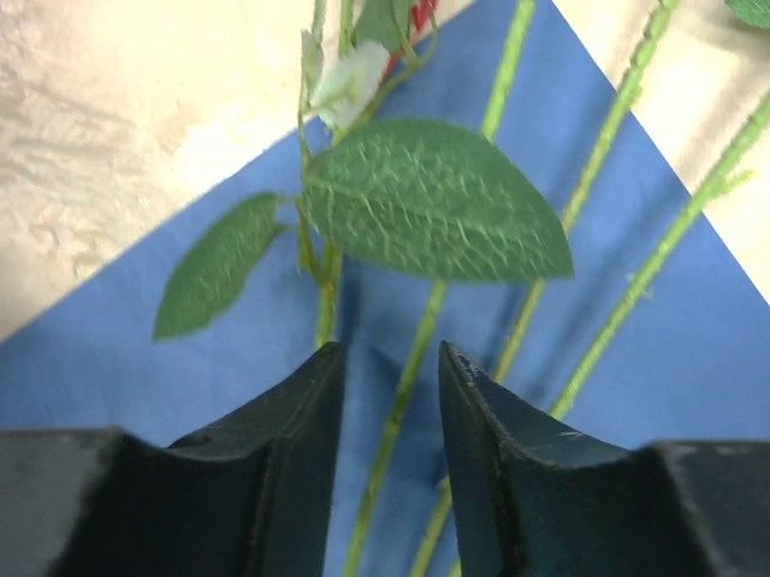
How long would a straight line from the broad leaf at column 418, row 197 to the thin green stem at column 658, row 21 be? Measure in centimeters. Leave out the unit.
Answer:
12.4
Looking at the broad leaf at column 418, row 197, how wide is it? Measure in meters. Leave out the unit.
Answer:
0.029
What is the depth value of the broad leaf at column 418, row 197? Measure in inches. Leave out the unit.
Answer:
3.5
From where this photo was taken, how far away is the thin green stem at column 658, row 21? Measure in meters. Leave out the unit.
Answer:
0.151
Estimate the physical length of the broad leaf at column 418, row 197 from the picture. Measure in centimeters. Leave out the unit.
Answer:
5.3
